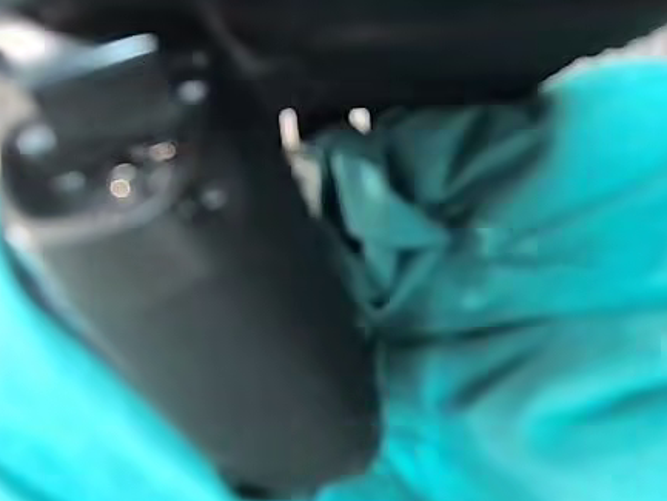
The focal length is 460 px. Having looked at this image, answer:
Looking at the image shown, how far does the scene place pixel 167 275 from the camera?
2.66 inches

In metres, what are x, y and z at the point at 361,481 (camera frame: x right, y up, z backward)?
(0.008, -0.060, -0.125)

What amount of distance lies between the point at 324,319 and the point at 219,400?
0.074 feet

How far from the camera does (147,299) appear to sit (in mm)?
70

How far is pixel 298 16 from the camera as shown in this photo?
0.07m

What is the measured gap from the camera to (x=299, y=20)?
0.218 feet

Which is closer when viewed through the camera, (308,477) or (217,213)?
(217,213)

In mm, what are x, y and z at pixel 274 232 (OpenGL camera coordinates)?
(-9, 3, -74)

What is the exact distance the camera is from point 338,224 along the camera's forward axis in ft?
0.35

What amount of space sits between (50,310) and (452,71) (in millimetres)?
90

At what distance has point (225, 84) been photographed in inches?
2.54

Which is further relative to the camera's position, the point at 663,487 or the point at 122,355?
the point at 663,487

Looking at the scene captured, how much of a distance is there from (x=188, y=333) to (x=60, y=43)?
44 millimetres

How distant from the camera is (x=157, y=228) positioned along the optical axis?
6.4 centimetres

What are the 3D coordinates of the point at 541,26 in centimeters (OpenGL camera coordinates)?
(3.7, 4.0, -7.6)

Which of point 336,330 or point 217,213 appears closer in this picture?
point 217,213

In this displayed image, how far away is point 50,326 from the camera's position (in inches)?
3.73

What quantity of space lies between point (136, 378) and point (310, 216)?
3.9cm

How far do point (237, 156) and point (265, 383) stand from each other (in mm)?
40

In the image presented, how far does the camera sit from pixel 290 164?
0.08 metres
